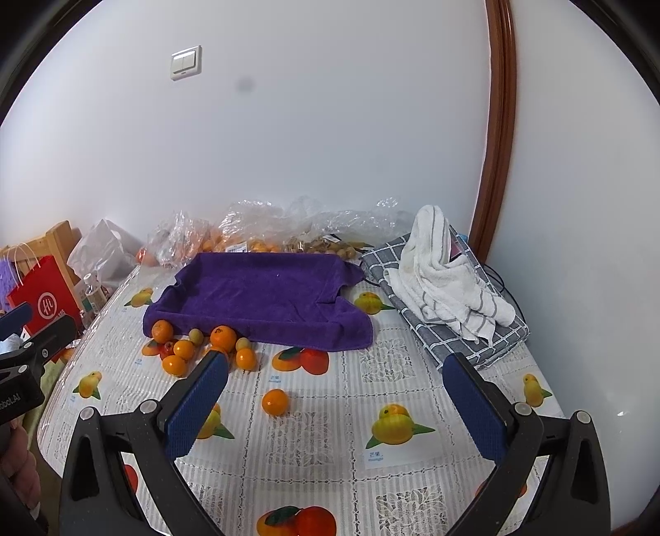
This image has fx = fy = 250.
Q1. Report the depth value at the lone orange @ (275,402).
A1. 27.6 cm

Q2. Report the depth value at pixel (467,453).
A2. 22.6 cm

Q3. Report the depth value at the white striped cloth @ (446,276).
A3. 38.4 cm

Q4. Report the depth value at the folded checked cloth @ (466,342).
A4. 35.5 cm

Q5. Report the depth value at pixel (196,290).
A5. 46.8 cm

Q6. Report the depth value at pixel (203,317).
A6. 36.4 cm

